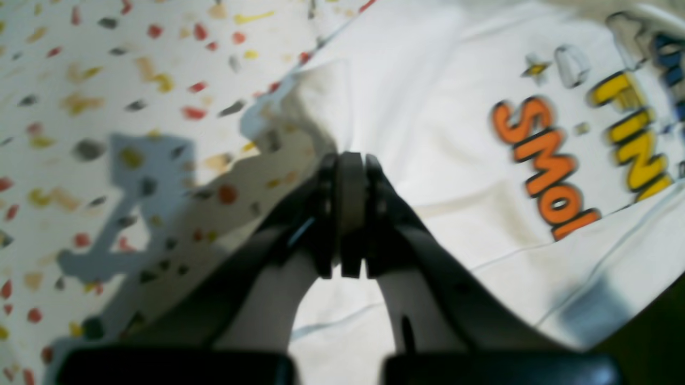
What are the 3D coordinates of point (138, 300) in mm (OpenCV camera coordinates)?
(-130, 65, 178)

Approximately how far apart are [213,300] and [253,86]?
0.578ft

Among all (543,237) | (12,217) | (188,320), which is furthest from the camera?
(543,237)

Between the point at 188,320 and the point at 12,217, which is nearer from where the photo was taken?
the point at 188,320

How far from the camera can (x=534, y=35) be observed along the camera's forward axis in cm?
26.0

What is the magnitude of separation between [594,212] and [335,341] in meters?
0.25

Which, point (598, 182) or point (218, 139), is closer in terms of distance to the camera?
point (218, 139)

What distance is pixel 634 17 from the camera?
0.931 feet

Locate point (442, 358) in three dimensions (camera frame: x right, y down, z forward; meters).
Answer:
(0.013, 0.022, 0.039)

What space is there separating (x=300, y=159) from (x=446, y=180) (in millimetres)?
114

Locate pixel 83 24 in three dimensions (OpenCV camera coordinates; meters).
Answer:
(-0.168, -0.109, 0.180)

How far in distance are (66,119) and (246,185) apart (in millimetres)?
114

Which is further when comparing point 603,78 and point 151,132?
point 603,78

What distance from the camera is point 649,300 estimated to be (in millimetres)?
262

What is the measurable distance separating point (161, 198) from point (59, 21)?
127 millimetres

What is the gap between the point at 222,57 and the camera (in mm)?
198

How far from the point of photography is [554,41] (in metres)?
0.26

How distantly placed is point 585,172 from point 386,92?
0.644 ft

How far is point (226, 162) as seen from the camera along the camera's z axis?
0.637 feet

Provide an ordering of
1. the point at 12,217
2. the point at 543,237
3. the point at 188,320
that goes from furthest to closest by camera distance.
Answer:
the point at 543,237
the point at 12,217
the point at 188,320

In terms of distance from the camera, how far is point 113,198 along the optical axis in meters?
0.18

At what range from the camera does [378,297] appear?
21.0cm

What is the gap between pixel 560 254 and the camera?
24.5 cm
